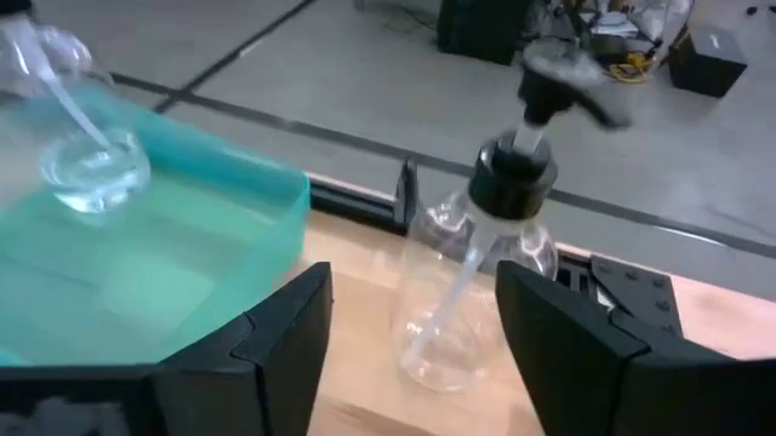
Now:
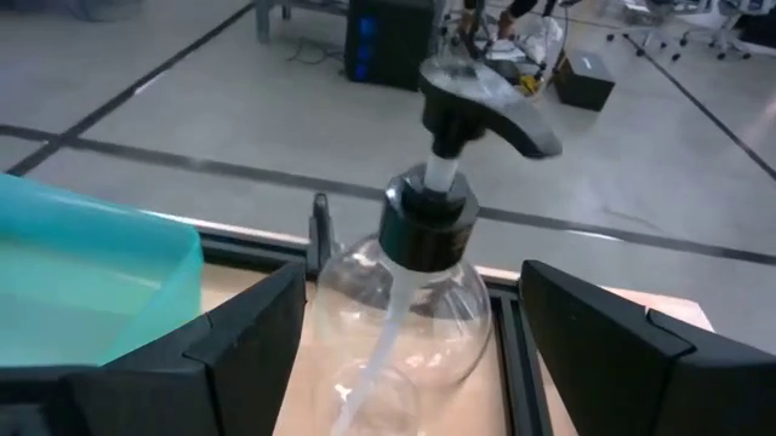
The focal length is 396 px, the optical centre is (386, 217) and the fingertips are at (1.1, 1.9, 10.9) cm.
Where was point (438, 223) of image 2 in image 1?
[520, 182]
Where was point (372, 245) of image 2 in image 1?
[461, 196]
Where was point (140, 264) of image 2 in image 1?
[258, 201]
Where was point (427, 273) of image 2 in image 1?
[505, 221]
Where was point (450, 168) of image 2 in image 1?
[537, 136]
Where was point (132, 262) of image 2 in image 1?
[252, 200]
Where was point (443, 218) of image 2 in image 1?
[524, 178]
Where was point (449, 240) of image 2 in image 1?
[527, 196]
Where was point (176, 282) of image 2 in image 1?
[286, 221]
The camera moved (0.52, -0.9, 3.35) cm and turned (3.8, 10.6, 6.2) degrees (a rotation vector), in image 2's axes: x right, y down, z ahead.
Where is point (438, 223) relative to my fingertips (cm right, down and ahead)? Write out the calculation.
Match in image 1: (520, 182)
Lens distortion: small
Corrected for the turn = (520, 182) rotated by (-3.8, -10.6, -6.2) degrees = (439, 200)
Disparity in y = 200 - 223 = -23 px
Pixels from centre = 200 - 217 = -17 px
Depth = (focal length * move down - pixels from centre * move ahead) / disparity = (396 * (-0.9) - (-17) * 3.35) / (-23) = (-356.4 - (-56.95)) / (-23) = -299.45 / (-23) = 13.0 cm
Right of the camera = (x - centre x) * depth / focal length = (438 - 386) * 13.0 / 396 = 1.7 cm
Down from the camera = (y - centre y) * depth / focal length = (223 - 217) * 13.0 / 396 = 0.2 cm
Offset = (right, down, depth) - fingertips = (1.7, 0.2, 13.0) - (1.1, 1.9, 10.9) = (0.6, -1.7, 2.1) cm
Between the fingers? no
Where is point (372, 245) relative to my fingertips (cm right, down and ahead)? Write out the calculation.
Match in image 1: (461, 196)
Lens distortion: small
Corrected for the turn = (461, 196) rotated by (-3.8, -10.6, -6.2) degrees = (386, 219)
Disparity in y = 219 - 245 = -26 px
Pixels from centre = 219 - 217 = 2 px
Depth = (focal length * move down - pixels from centre * move ahead) / disparity = (396 * (-0.9) - 2 * 3.35) / (-26) = (-356.4 - 6.7) / (-26) = -363.1 / (-26) = 14.0 cm
Right of the camera = (x - centre x) * depth / focal length = (372 - 386) * 14.0 / 396 = -0.5 cm
Down from the camera = (y - centre y) * depth / focal length = (245 - 217) * 14.0 / 396 = 1.0 cm
Offset = (right, down, depth) - fingertips = (-0.5, 1.0, 14.0) - (1.1, 1.9, 10.9) = (-1.6, -0.9, 3.1) cm
Between the fingers? no
